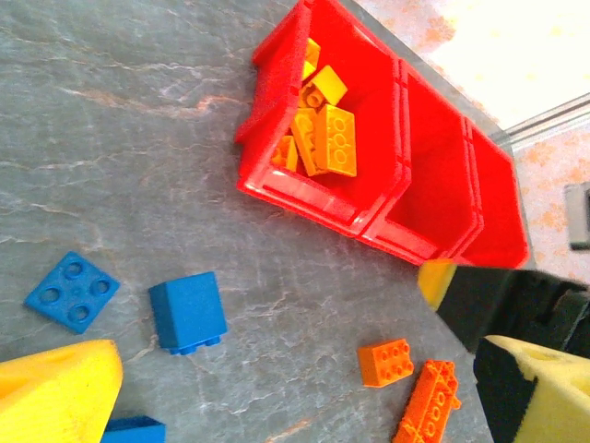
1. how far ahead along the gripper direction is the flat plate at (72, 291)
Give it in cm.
roughly 8.0 centimetres
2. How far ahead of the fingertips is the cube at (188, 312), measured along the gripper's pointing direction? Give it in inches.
roughly 3.7 inches
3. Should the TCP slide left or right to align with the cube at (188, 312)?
left
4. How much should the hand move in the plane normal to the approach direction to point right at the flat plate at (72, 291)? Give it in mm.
115 millimetres left; 40 millimetres down
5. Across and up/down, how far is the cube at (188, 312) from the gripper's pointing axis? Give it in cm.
6.1 centimetres left; 6.5 centimetres down
